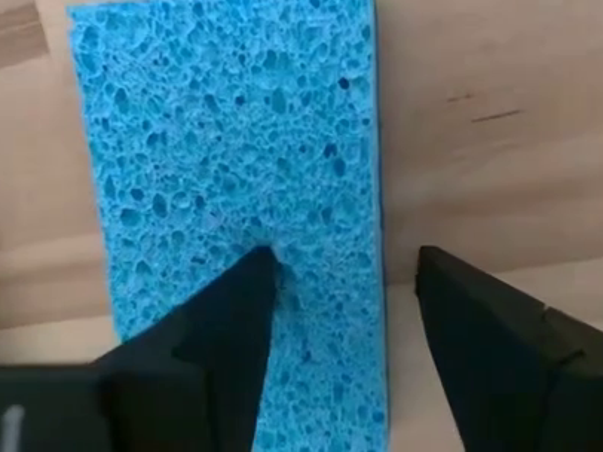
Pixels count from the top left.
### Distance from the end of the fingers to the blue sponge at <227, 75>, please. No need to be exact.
5 centimetres

